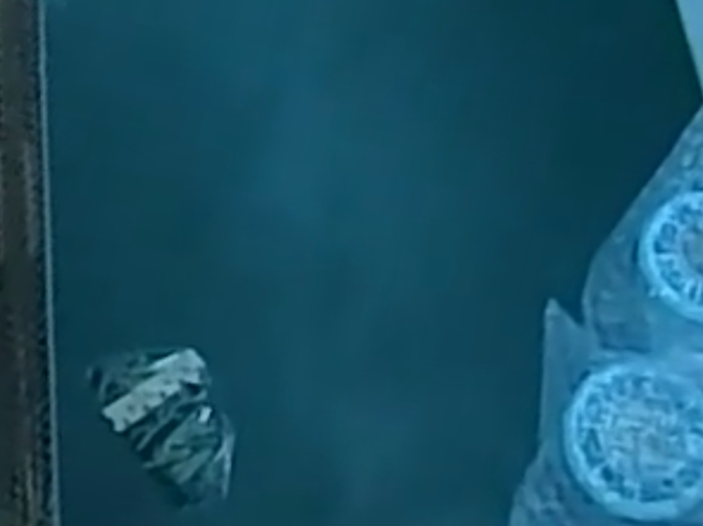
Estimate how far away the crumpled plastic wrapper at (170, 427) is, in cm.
56.7
